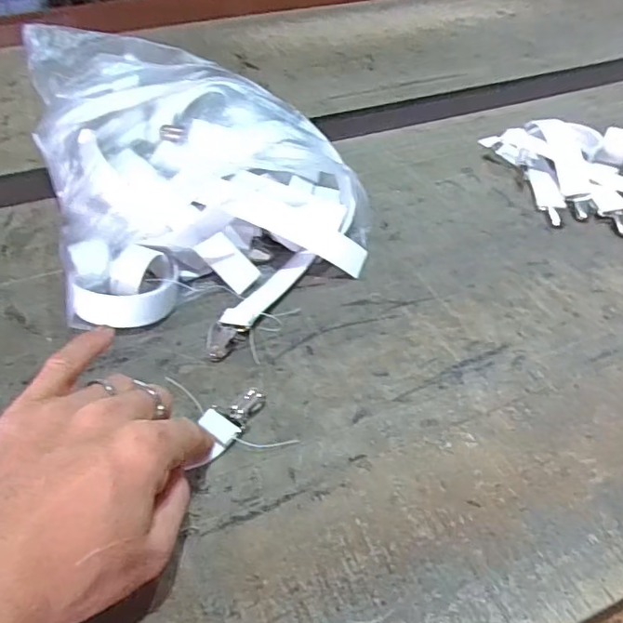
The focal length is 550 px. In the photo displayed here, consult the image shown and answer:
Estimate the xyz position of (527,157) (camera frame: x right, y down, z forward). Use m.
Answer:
(0.227, -0.161, 0.577)

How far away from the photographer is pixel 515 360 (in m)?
0.39

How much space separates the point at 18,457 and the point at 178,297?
0.21 m

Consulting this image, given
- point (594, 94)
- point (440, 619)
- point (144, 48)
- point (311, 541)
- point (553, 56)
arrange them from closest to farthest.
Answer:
point (440, 619)
point (311, 541)
point (144, 48)
point (594, 94)
point (553, 56)

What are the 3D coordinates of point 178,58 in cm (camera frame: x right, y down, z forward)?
(-14.5, -27.5, 59.6)

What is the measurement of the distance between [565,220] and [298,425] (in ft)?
1.12

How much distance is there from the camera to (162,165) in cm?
45.0

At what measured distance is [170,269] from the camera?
42.8 centimetres

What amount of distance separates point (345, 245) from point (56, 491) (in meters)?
0.29

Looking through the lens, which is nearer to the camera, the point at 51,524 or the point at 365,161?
the point at 51,524

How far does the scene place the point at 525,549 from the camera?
287 millimetres

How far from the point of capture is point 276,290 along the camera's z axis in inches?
17.25

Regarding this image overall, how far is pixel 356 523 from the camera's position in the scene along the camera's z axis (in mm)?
296

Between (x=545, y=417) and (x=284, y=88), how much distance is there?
573 mm

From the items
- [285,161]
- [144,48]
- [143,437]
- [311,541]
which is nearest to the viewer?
[143,437]

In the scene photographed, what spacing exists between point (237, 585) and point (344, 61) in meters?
0.75

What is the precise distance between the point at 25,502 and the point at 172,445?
2.42 inches

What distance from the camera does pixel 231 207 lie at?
0.41 metres

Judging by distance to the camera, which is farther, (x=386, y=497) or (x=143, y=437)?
(x=386, y=497)

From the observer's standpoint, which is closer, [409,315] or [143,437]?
[143,437]

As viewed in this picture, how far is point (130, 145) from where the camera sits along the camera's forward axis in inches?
18.47

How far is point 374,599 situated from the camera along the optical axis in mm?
268

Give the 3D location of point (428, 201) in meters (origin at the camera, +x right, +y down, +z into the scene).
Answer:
(0.115, -0.109, 0.543)
